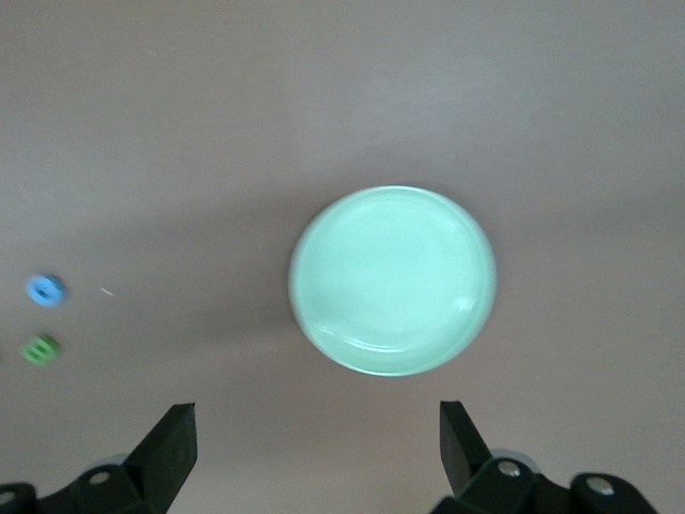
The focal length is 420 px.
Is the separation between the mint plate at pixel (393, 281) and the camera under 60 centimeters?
yes
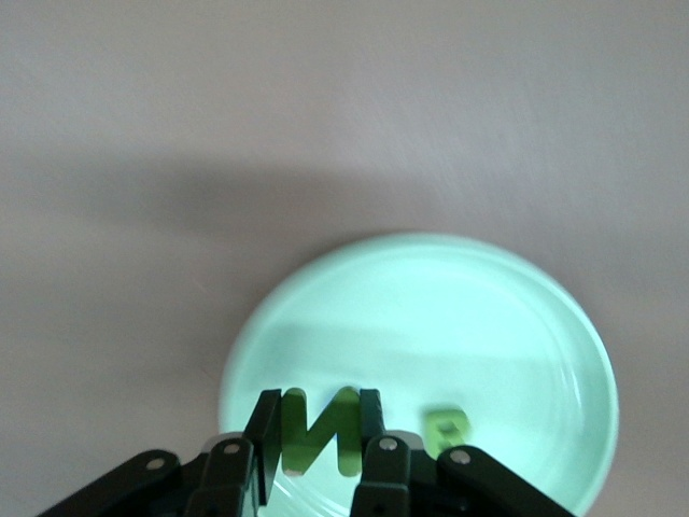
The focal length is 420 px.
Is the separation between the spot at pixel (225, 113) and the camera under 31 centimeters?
yes
